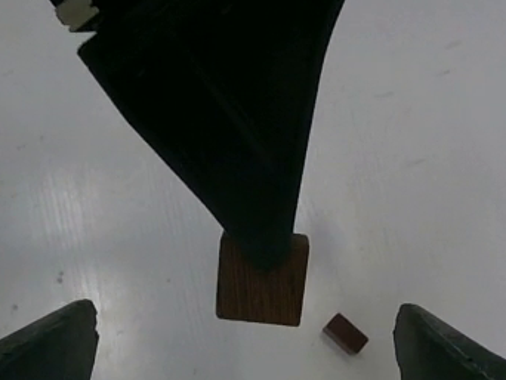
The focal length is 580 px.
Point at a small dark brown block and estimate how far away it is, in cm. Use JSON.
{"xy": [343, 333], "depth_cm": 41.4}
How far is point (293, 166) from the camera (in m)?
0.17
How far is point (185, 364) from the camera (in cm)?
43.6
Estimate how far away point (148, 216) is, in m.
0.46
